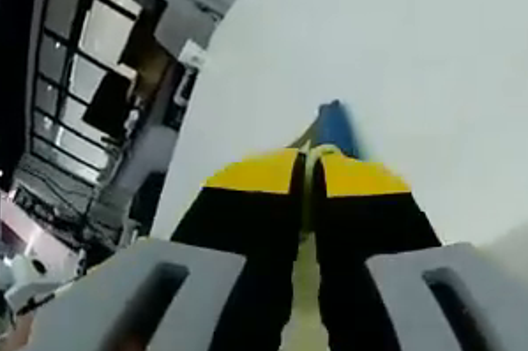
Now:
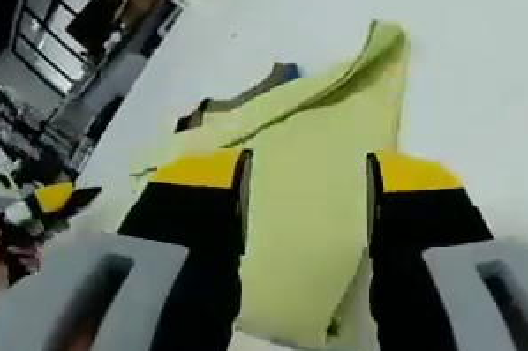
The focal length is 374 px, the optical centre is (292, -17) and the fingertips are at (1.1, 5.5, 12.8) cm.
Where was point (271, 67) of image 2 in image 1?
[316, 111]
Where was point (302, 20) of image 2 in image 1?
[319, 54]
